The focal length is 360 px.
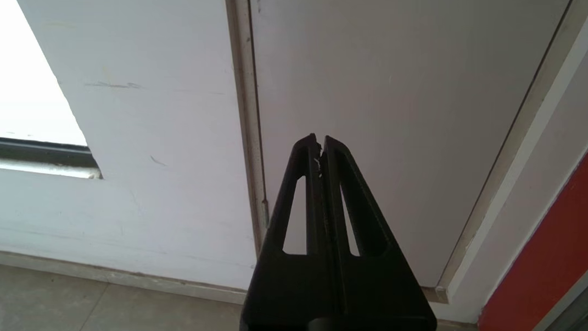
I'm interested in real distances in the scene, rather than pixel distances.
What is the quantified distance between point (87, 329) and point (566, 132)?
1.397 metres

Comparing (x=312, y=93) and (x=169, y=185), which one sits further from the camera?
(x=169, y=185)

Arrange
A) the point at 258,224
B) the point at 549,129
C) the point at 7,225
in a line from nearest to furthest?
the point at 549,129 → the point at 258,224 → the point at 7,225

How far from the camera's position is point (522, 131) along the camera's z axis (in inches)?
27.27

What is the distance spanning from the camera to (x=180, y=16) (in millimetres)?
623

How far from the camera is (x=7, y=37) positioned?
29.85 inches

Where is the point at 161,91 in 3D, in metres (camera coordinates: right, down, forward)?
(-0.274, -0.152, 0.726)

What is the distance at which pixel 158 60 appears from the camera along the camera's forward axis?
0.683m

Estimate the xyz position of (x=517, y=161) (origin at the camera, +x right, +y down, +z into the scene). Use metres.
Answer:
(0.445, -0.008, 0.720)

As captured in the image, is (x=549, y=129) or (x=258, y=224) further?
(x=258, y=224)

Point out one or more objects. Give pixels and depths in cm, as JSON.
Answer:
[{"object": "white panel", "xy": [402, 99], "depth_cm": 69.4}]

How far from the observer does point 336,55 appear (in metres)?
0.660

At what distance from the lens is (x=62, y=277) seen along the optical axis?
1267 mm

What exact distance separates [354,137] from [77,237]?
3.090 ft

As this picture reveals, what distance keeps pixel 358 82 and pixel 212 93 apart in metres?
0.290

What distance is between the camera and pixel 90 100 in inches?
30.09

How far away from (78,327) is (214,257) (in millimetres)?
528

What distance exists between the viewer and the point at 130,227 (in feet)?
3.437
